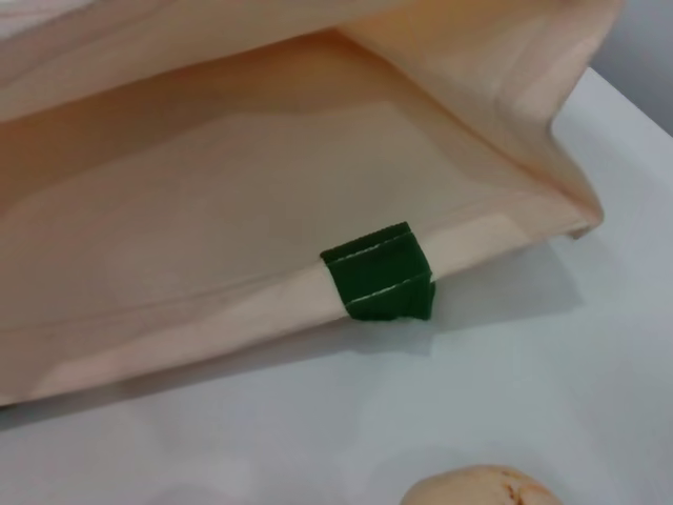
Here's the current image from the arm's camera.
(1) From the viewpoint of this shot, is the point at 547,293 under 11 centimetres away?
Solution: No.
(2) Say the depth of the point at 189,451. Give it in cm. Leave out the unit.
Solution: 21.1
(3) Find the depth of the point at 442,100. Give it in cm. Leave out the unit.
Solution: 27.5
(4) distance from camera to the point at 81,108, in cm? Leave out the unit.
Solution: 30.5
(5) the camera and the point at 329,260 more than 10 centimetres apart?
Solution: Yes.
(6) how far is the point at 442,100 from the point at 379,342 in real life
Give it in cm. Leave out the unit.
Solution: 10.9
